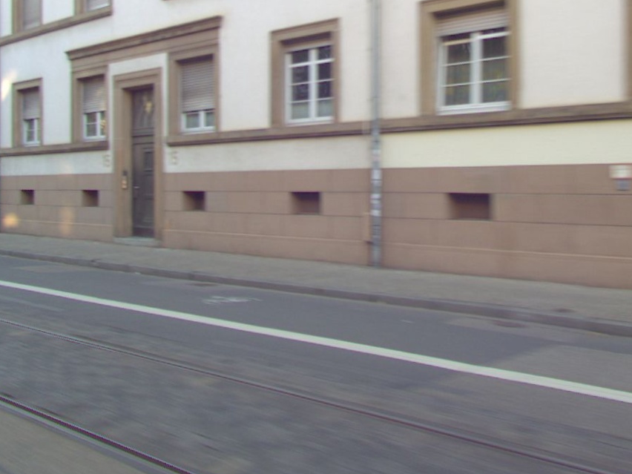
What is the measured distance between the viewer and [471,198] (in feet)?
37.8

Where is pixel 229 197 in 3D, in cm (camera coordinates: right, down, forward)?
(-175, -79, 1508)

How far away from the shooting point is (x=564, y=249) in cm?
1024

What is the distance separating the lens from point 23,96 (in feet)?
69.9

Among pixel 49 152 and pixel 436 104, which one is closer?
pixel 436 104

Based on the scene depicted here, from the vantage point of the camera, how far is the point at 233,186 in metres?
15.0

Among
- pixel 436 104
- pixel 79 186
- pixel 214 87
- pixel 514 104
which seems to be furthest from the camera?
pixel 79 186

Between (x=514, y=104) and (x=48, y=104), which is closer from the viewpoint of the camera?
(x=514, y=104)

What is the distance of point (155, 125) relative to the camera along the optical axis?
60.3 ft

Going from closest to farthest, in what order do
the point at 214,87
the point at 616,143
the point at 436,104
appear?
1. the point at 616,143
2. the point at 436,104
3. the point at 214,87

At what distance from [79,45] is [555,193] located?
1329 centimetres

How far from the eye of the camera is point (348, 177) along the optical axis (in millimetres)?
12849

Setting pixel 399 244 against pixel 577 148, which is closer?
pixel 577 148

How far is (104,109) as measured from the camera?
18.1m

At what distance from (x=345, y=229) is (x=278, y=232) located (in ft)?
5.50

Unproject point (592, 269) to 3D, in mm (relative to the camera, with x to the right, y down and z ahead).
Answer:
(3743, 421, 9960)

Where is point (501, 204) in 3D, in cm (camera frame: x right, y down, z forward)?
(275, -47, 1087)

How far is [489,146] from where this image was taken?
10930 mm

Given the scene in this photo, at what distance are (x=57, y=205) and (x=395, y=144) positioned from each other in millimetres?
11129

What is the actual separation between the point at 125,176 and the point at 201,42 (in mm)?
4099

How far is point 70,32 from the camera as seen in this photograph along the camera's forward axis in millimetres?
19013

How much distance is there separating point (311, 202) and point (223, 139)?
2463 millimetres

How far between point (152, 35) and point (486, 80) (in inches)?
323
